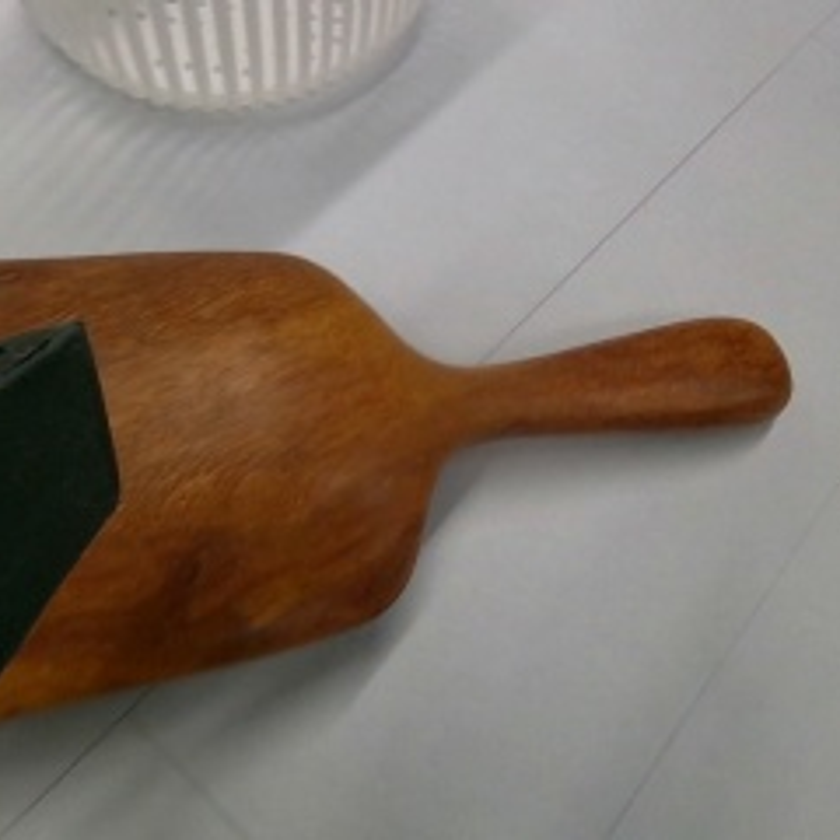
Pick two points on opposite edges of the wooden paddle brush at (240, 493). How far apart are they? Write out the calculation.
Real size ≈ 7.8 cm
Opposite edges: (230, 258), (248, 657)
Apparent size = √((248 − 230)² + (657 − 258)²) = 399 px
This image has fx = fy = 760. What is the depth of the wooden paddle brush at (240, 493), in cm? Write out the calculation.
Distance = focal length × real size / apparent size = 760 × 7.8 / 399 = 14.9 cm
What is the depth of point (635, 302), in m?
0.21
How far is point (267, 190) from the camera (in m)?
0.21
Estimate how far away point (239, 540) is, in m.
0.13
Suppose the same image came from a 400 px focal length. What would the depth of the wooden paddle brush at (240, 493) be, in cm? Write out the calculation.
Distance = focal length × real size / apparent size = 400 × 7.8 / 399 = 7.8 cm
